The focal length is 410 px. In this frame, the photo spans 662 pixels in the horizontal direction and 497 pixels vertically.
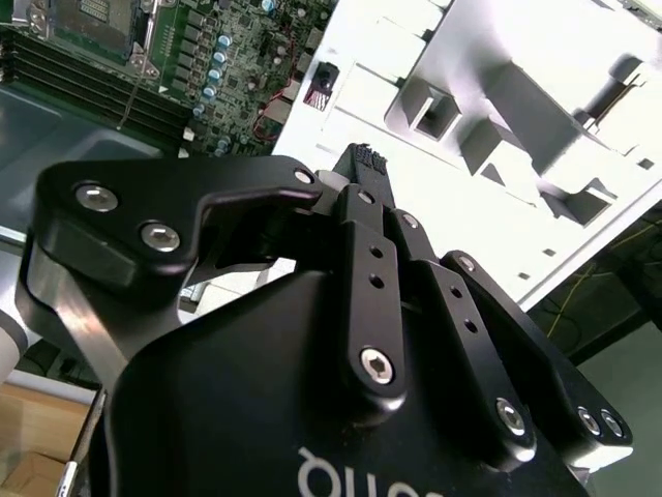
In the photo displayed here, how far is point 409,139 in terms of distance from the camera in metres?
0.362

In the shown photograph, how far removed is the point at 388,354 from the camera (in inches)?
2.89

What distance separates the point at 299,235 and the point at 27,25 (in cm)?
31.0

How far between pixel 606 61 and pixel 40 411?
49.30 inches

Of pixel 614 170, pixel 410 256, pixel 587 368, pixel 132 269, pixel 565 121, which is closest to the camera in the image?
pixel 132 269

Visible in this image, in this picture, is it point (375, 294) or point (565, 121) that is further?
point (565, 121)

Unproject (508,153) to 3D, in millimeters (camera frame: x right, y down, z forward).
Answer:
(160, -83, 363)

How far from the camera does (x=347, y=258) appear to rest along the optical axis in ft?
0.307

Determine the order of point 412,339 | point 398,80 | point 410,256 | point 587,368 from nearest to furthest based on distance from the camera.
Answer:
point 412,339 < point 410,256 < point 398,80 < point 587,368

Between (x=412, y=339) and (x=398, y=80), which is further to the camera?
(x=398, y=80)

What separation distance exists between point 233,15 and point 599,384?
2.010m

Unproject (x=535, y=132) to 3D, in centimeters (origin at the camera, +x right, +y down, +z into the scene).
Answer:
(12.7, -7.0, 24.9)

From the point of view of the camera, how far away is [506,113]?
29.4 centimetres

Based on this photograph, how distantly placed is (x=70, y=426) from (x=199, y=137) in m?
1.015

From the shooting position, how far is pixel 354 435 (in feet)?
0.216

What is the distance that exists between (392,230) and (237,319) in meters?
0.070

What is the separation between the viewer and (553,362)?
10.2cm

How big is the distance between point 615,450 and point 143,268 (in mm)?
104

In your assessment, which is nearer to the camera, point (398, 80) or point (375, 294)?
point (375, 294)

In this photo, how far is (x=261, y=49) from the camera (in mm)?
294

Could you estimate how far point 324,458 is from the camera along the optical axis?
0.060 m

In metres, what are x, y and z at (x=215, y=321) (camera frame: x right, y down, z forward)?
(-0.020, 0.013, 0.072)

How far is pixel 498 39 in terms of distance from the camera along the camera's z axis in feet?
1.005
